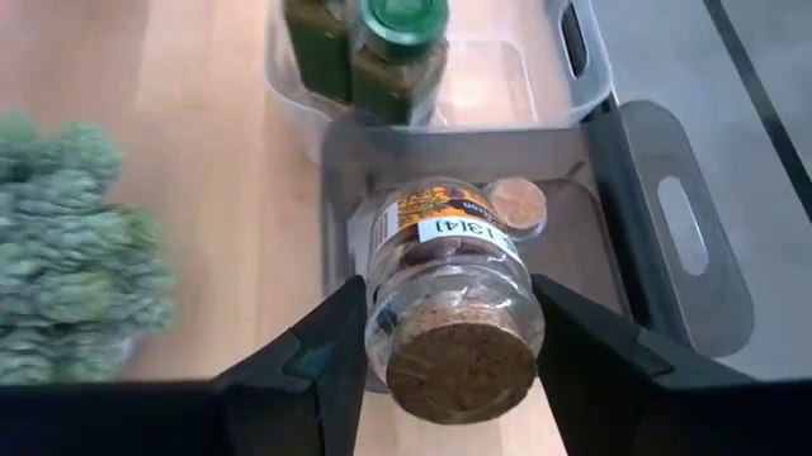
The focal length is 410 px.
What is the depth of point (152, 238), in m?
0.188
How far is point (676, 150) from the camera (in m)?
0.227
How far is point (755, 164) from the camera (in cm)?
135.5
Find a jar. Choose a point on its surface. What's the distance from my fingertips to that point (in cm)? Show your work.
Where the fingertips would meet: at (446, 301), depth ≈ 10.9 cm
Jar: at (454, 324), depth ≈ 7.6 cm
Ahead = object depth - fingertip depth = 7.6 - 10.9 = -3.3 cm
Right of the fingertips ≈ -0.2 cm
Down from the fingertips ≈ -0.1 cm
Straight-line distance = √(ahead² + right² + down²) = √((-3.3)² + (-0.2)² + (-0.1)²) = 3.3 cm
